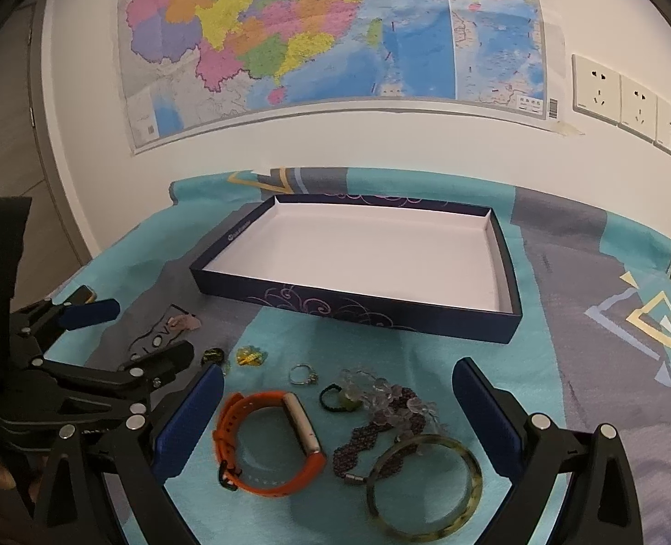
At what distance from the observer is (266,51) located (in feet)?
1.134

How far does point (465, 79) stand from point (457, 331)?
1.088ft

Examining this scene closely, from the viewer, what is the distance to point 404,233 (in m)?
0.322

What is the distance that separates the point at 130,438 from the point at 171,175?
27.43 inches

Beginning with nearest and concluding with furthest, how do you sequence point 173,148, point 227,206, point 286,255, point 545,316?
point 545,316 < point 286,255 < point 227,206 < point 173,148

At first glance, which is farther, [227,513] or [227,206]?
[227,206]

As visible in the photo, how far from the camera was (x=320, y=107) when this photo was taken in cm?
38.3

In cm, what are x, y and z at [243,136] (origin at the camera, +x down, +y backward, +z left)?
(-25.2, -45.8, 16.9)

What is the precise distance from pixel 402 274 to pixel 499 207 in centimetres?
21.5

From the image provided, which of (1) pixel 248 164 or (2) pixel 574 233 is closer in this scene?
(2) pixel 574 233

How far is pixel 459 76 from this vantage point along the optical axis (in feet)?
0.934

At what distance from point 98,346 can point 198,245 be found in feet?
0.635

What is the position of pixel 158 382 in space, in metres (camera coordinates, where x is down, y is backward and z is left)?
(0.055, -0.113, 0.089)

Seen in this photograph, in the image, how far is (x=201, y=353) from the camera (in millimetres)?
207

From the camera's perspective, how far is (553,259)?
10.00 inches

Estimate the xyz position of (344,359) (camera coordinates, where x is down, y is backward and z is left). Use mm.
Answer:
(61, -193, -6)

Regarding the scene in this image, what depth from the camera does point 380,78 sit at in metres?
0.327

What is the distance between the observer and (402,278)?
0.842ft

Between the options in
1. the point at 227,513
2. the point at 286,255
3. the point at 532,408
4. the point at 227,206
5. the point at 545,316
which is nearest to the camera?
the point at 227,513

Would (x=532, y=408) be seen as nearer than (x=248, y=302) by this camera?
Yes

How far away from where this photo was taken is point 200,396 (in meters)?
0.085

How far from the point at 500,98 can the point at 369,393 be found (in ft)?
1.281

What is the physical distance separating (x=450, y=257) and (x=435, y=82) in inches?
9.77
